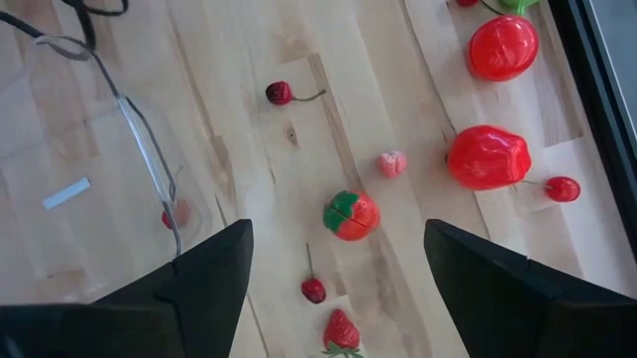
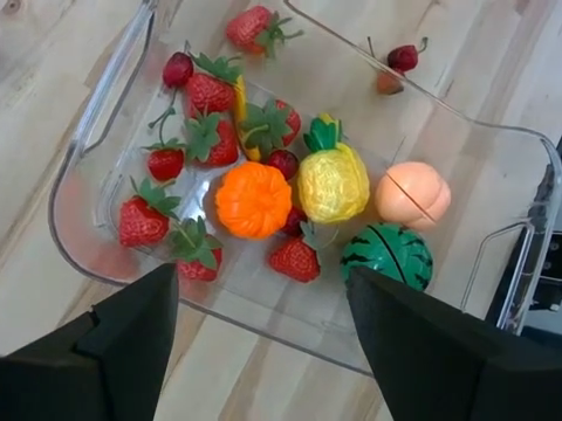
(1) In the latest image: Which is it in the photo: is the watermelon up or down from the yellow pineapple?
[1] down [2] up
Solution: 1
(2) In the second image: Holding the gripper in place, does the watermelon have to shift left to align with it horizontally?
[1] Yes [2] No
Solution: 1
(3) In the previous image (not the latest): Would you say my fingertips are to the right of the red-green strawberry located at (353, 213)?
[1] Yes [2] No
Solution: 2
